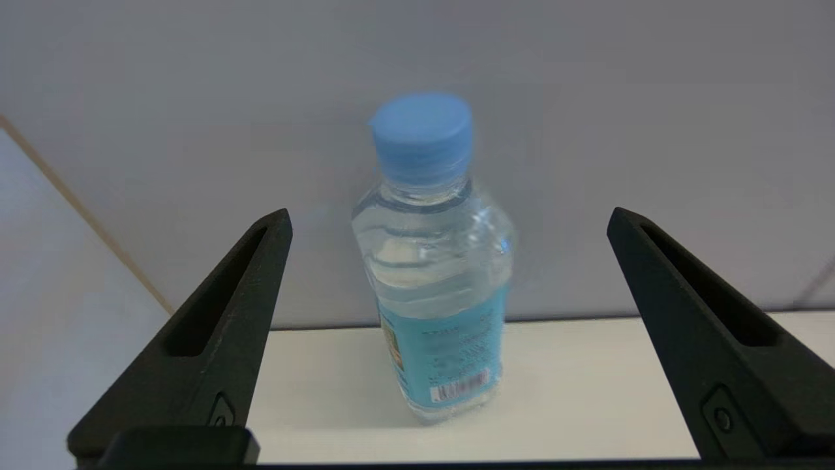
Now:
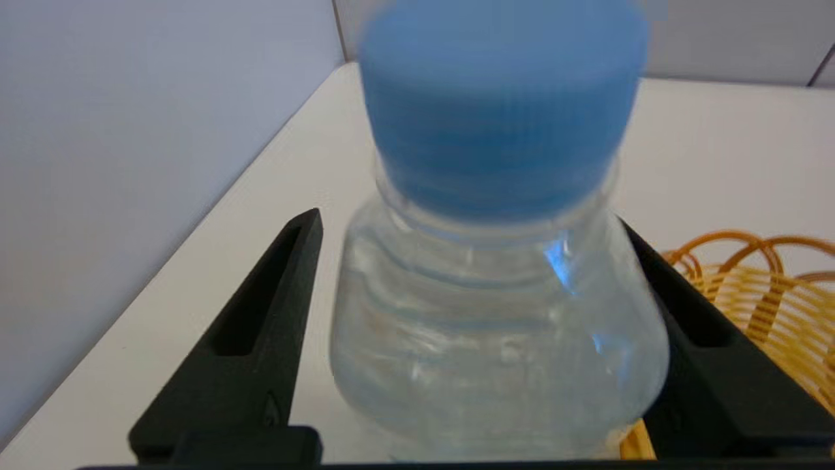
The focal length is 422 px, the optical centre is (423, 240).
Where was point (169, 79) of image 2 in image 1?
out of view
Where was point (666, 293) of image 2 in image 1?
on the gripper
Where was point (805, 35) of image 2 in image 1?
[788, 263]
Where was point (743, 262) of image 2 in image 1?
out of view
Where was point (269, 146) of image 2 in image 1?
out of view
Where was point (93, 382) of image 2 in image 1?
out of view
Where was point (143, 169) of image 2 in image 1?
out of view
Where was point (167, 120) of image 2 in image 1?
out of view
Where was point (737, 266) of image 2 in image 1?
out of view
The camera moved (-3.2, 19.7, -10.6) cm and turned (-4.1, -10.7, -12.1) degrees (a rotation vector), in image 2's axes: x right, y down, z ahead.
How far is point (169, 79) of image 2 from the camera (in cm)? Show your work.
In image 1: out of view, so can't triangulate
Depth by eye ≈ 24.5 cm
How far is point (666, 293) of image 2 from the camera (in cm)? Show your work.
In image 1: it moves with the camera, so can't triangulate
Depth by eye ≈ 9.2 cm
